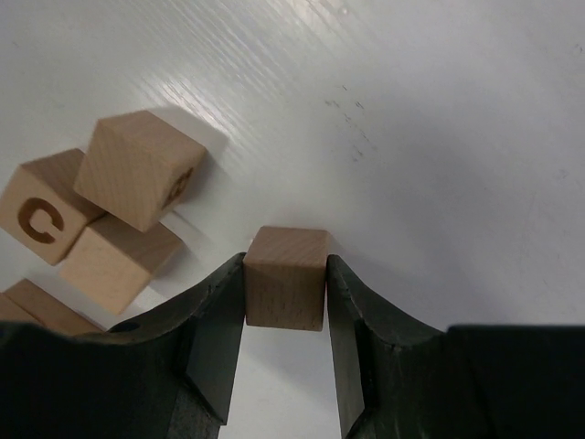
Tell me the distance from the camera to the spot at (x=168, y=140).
132 mm
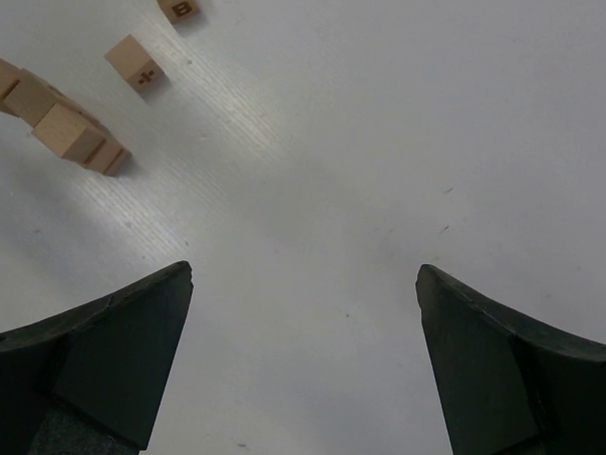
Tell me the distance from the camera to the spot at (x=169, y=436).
369 mm
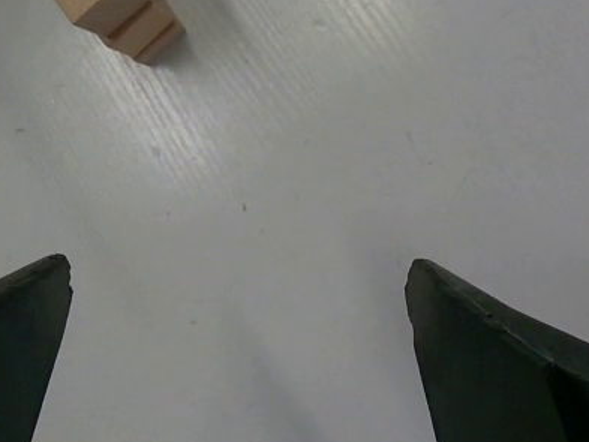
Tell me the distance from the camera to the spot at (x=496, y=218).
287 mm
